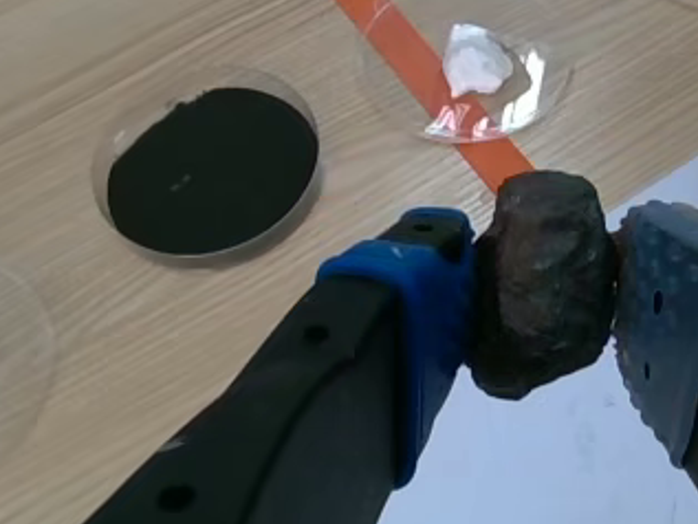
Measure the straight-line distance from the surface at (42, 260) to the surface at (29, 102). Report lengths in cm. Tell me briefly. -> roughly 7.9 cm
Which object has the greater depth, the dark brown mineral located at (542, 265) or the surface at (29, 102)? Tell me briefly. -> Farther: the surface at (29, 102)
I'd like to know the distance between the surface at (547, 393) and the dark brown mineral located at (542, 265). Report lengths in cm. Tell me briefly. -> 17.0 cm or so.
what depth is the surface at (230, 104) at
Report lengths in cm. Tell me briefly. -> I'd say 36.6 cm.
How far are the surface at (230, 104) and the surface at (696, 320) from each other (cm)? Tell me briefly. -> ~27.9 cm
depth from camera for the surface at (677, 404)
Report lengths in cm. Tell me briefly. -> About 12.2 cm.
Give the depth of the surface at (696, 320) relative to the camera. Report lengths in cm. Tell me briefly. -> Depth: 11.4 cm.
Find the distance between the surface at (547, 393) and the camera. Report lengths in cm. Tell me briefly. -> It's roughly 29.2 cm from the lens.
